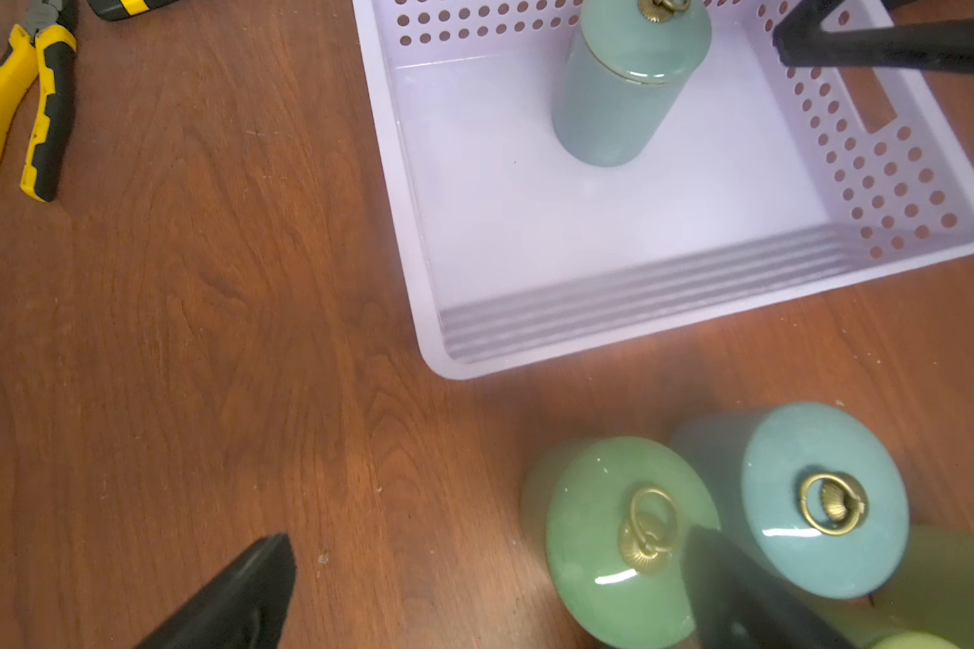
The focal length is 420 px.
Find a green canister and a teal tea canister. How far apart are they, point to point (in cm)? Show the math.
Green canister: pixel (616, 499), depth ≈ 17.9 cm
Teal tea canister: pixel (642, 40), depth ≈ 24.5 cm
Offset across the image ≈ 22.3 cm
Depth offset = 24.5 − 17.9 = 6.6 cm
Total distance = √(offset across the image² + depth offset²) = √(22.3² + 6.6²) = 23.3 cm
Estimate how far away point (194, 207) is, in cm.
29.2
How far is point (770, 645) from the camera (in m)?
0.067
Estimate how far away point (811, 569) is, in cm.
18.2
